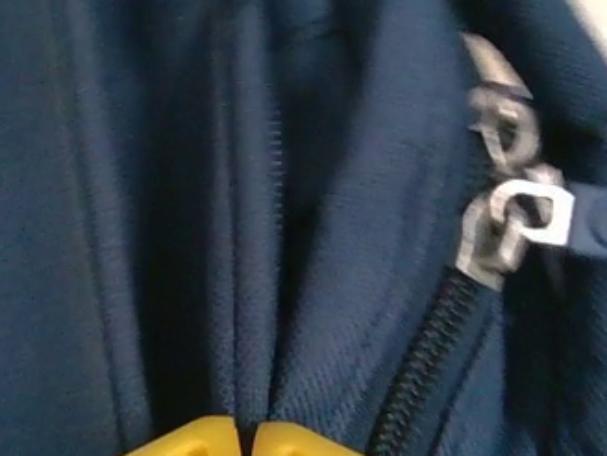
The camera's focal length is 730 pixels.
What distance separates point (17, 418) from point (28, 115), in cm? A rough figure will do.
Around 4 cm.
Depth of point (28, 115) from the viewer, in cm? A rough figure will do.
Point (28, 115) sits about 10 cm away.
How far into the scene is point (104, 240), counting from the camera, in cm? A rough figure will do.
10 cm or so.
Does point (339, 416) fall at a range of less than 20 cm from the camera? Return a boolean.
True
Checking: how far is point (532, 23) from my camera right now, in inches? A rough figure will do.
It's roughly 4 in from the lens.
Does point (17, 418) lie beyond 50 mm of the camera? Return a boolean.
True
